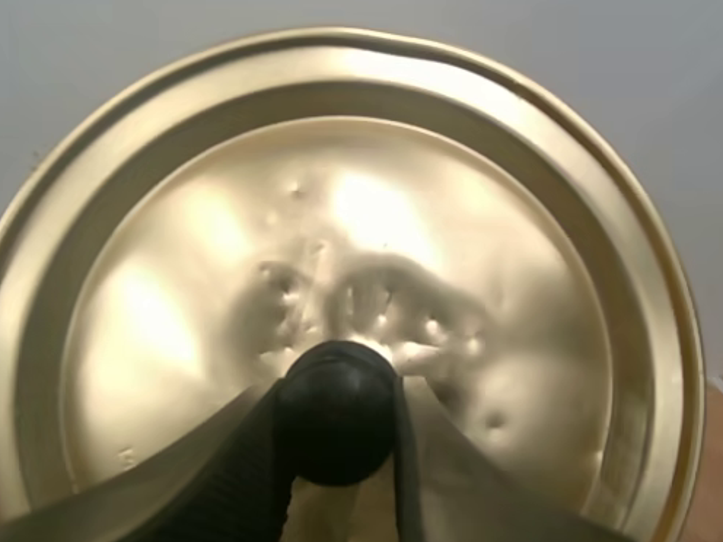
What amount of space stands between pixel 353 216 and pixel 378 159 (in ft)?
0.06

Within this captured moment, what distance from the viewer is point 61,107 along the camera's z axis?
258 millimetres

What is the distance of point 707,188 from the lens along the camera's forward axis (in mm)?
409

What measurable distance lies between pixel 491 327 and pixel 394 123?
6.5 cm

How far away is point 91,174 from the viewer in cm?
15.3

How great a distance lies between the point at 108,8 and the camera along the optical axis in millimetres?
241

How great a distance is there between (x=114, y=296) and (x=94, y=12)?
147 mm

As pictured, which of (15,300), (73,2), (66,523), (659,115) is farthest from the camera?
(659,115)

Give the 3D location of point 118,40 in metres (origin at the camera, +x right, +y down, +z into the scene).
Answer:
(-0.104, -0.100, 0.249)

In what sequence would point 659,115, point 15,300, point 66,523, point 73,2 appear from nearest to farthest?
point 66,523 < point 15,300 < point 73,2 < point 659,115

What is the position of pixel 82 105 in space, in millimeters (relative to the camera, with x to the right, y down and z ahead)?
(-125, -74, 260)

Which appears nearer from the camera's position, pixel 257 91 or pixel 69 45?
pixel 257 91

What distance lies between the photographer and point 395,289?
0.16 m

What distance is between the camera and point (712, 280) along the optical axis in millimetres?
483

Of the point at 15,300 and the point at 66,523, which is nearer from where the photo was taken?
the point at 66,523

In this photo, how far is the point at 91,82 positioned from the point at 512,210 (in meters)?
0.20

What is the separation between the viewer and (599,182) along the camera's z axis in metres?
0.15

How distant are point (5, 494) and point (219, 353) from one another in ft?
0.20

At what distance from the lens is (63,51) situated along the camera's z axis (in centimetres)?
24.6

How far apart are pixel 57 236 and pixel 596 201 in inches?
5.68

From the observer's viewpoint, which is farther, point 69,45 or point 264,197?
point 69,45

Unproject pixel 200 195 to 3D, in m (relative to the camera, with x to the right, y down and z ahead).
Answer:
(-0.044, -0.021, 0.161)

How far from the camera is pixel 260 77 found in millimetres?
155
